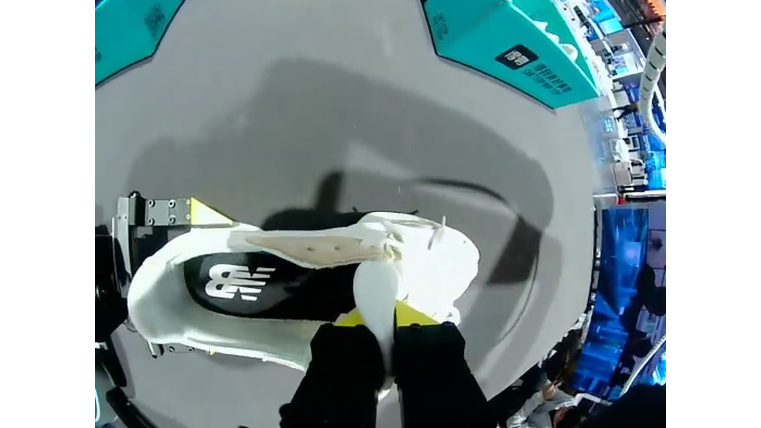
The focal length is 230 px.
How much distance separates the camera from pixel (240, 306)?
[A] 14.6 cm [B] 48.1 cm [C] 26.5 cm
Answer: A
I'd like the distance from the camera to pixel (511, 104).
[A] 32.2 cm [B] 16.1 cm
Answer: A
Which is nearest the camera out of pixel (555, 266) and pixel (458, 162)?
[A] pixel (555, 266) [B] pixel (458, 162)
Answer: B
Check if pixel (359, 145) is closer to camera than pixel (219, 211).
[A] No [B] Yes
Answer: A
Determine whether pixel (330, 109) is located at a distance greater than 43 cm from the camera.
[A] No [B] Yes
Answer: A
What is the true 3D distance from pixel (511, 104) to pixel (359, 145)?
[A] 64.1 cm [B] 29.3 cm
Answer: B
